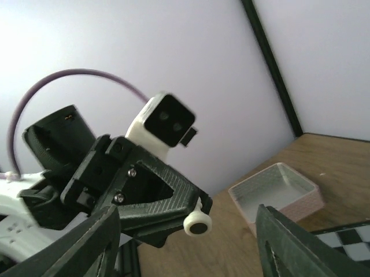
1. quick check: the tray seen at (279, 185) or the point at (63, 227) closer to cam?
the point at (63, 227)
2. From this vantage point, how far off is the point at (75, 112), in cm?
24.4cm
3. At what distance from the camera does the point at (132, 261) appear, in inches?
25.5in
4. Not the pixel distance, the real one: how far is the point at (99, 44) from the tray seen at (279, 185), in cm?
66.4cm
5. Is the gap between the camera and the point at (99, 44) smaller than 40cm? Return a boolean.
false
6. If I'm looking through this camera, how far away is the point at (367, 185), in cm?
49.3cm
